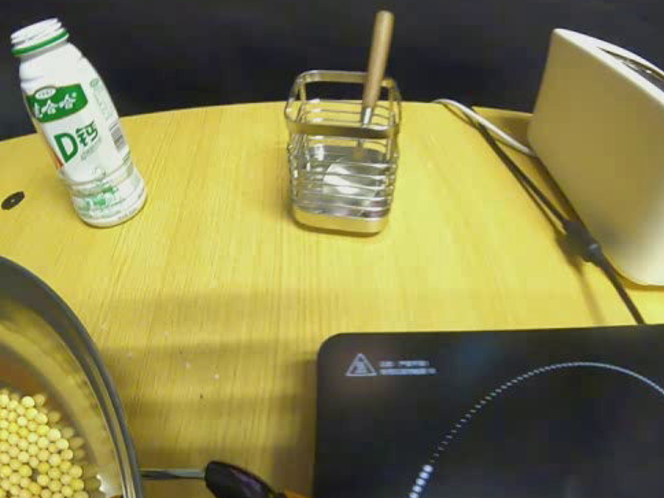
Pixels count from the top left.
### Calculate the distance from the cooktop at x=526, y=464 to the table at x=225, y=299. I need it in cm.
22

### Who's closer to the camera, the spot at x=122, y=18 or the cooktop at x=526, y=464?
cooktop at x=526, y=464

### Depth order question: does the spot at x=534, y=67 come after the spot at x=155, y=339 going away from the camera?
Yes

